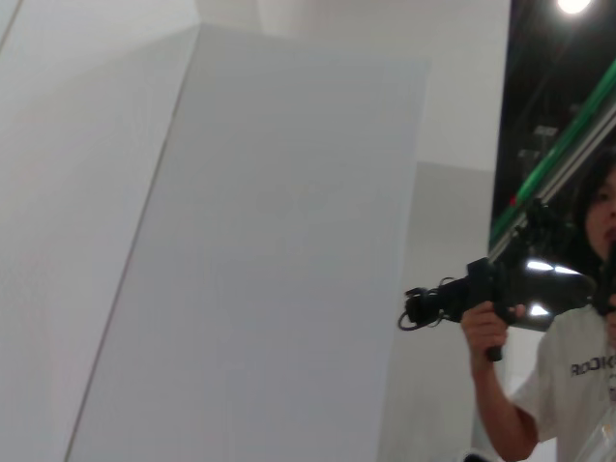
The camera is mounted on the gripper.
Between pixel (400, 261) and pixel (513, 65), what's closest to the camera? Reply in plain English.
Comparing pixel (400, 261) with pixel (513, 65), the nearer to the camera is pixel (400, 261).

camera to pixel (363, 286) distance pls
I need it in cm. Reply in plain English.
From the lens, pixel (363, 286) is about 84 centimeters away.

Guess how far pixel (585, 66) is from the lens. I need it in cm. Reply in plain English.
From the lens, pixel (585, 66) is about 483 centimeters away.

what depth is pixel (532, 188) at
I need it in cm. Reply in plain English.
The depth at pixel (532, 188) is 512 centimeters.

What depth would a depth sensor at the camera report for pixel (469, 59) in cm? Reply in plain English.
In camera coordinates, pixel (469, 59) has a depth of 228 centimeters.

